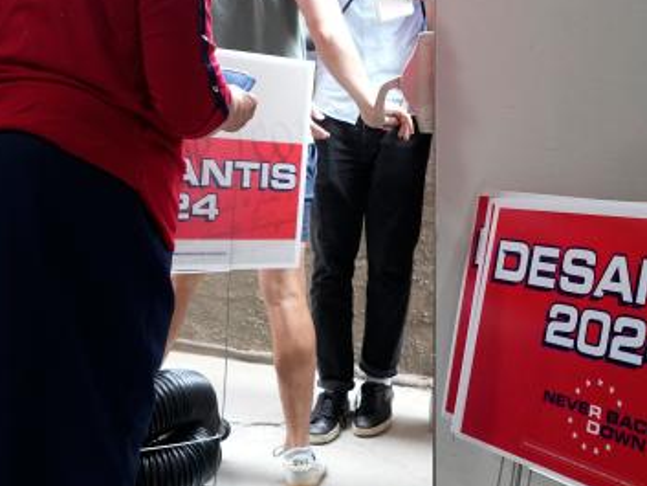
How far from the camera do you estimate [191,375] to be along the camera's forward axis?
2.56m

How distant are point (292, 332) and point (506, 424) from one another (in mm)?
951

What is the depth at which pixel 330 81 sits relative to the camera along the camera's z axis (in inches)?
119

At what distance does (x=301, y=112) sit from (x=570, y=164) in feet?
2.04

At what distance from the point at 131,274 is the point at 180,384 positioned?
110cm

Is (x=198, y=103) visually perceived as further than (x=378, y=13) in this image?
No

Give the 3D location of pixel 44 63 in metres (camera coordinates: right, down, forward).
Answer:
(-0.39, -0.26, 1.36)

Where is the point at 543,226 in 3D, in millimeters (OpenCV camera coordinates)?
(324, -30, 1623)

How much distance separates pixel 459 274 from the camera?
1894 mm

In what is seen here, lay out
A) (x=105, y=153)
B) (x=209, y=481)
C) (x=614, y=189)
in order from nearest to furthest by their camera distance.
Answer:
(x=105, y=153) → (x=614, y=189) → (x=209, y=481)

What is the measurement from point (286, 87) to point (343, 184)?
88cm

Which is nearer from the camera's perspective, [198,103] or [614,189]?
[198,103]

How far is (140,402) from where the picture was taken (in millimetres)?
1499

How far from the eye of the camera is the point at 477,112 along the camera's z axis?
186cm

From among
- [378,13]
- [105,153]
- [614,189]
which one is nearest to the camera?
[105,153]

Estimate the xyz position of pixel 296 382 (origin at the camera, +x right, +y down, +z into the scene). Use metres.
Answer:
(-0.08, 0.35, 2.57)

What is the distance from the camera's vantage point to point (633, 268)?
1.50 meters

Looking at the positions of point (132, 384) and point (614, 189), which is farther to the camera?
point (614, 189)

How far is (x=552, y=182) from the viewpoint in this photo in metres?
1.82

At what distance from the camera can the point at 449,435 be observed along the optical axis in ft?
6.36

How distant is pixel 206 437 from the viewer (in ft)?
8.42

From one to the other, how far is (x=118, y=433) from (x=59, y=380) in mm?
135

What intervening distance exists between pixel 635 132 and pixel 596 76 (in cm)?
11
